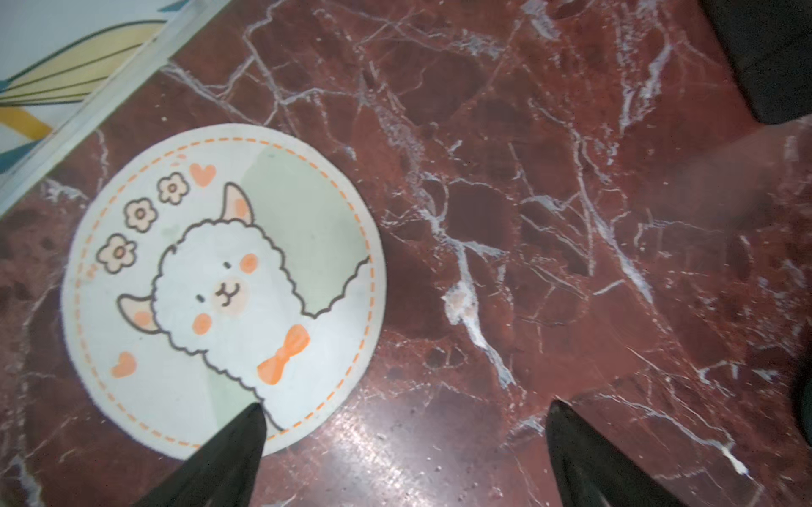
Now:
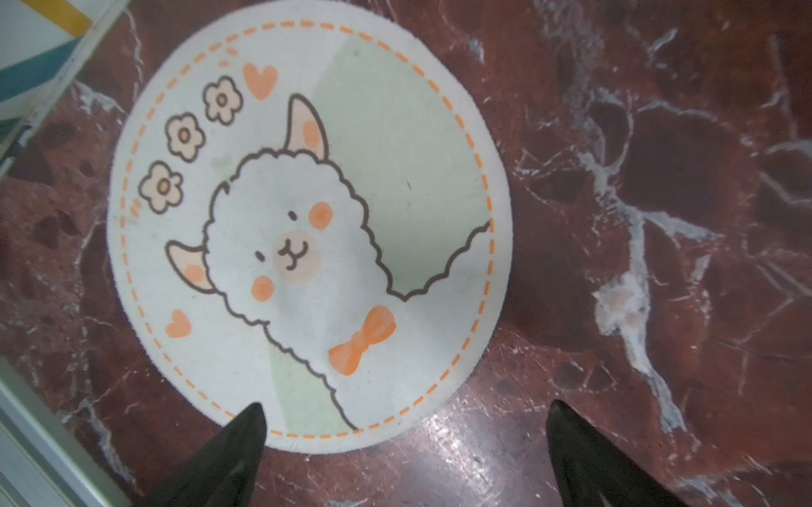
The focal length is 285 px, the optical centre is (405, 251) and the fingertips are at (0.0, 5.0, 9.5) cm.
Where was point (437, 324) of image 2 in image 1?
[339, 332]
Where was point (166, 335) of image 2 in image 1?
[111, 376]
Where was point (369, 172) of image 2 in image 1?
[284, 230]
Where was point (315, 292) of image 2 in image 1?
[245, 321]
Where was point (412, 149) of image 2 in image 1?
[313, 214]
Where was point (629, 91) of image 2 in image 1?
[442, 173]
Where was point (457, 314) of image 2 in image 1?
[353, 323]
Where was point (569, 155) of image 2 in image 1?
[414, 211]
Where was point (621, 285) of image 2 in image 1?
[458, 289]
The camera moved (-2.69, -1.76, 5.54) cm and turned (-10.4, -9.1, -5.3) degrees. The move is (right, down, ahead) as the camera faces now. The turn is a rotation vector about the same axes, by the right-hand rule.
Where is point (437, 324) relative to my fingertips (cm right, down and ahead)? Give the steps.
Same point in image 1: (339, 332)
Lens distortion: small
With the camera's turn undone = (339, 332) rotated by (10.4, 9.1, 5.3) degrees = (382, 273)
Parallax in x = 382 - 437 = -55 px
Pixels from centre = 382 - 405 = -23 px
Depth = (focal length * move right - pixels from centre * move ahead) / parallax = (285 * (-2.69) - (-23) * 5.54) / (-55) = (-766.65 - (-127.42)) / (-55) = -639.23 / (-55) = 11.6 cm
Right of the camera: about 1.3 cm
Down from the camera: about 2.8 cm
From the fingertips = (right, down, depth) - fingertips = (1.3, 2.8, 11.6) - (0.0, 5.0, 9.5) = (1.3, -2.2, 2.1) cm
Between the fingers? no
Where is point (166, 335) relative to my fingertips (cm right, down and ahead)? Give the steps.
Same point in image 1: (111, 376)
Lens distortion: small
With the camera's turn undone = (111, 376) rotated by (10.4, 9.1, 5.3) degrees = (196, 286)
Parallax in y = 286 - 335 = -49 px
Pixels from centre = 286 - 251 = 35 px
Depth = (focal length * move down - pixels from centre * move ahead) / parallax = (285 * (-1.76) - 35 * 5.54) / (-49) = (-501.6 - 193.9) / (-49) = -695.5 / (-49) = 14.2 cm
Right of the camera: about -12.0 cm
Down from the camera: about 3.9 cm
From the fingertips = (right, down, depth) - fingertips = (-12.0, 3.9, 14.2) - (0.0, 5.0, 9.5) = (-12.0, -1.1, 4.7) cm
Between the fingers? no
